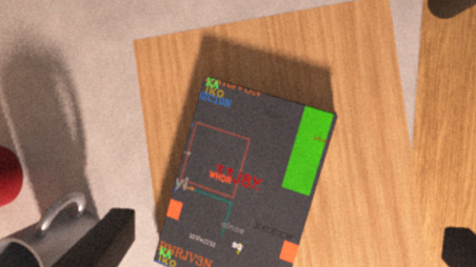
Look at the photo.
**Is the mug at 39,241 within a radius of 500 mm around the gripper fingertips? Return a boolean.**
True

